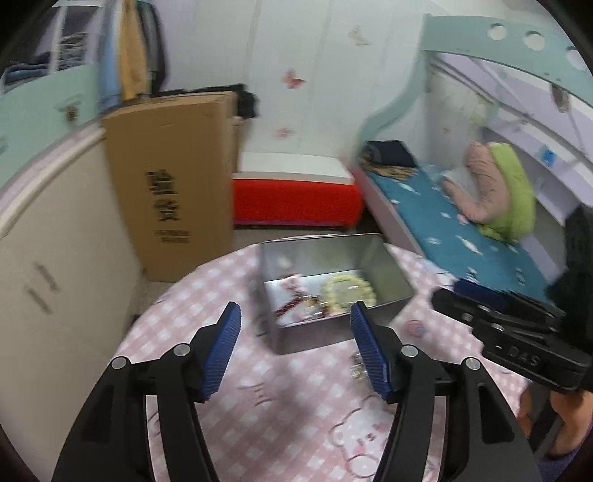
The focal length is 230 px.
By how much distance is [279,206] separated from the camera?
1272 mm

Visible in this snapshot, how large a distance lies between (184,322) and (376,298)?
0.755 ft

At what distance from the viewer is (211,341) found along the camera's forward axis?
0.266 feet

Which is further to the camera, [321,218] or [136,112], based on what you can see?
[321,218]

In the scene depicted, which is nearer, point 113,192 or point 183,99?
point 183,99

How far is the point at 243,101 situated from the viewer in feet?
3.083

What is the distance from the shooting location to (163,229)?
0.820 metres

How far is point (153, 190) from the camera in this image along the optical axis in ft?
2.285

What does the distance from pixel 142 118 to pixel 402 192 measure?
128.5cm

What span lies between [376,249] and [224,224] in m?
0.732

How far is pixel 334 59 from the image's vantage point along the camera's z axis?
100.4 cm

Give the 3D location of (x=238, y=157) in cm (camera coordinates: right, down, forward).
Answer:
(-30.9, -47.9, 110.5)

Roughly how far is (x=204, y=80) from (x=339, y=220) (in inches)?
47.88

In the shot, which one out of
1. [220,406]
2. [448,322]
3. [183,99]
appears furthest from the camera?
[183,99]

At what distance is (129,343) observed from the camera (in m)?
0.182

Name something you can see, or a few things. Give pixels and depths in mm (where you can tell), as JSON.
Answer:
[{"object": "red bead bracelet", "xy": [287, 306]}, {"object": "small pink charm", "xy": [291, 282], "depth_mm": 275}, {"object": "round pink checked table", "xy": [185, 297], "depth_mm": 241}, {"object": "open metal tin", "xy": [393, 276], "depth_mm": 241}, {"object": "pale green bead bracelet", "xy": [348, 291]}]

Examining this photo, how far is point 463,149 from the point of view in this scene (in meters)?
1.472

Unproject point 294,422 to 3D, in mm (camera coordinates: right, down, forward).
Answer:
(-3, 157, 164)
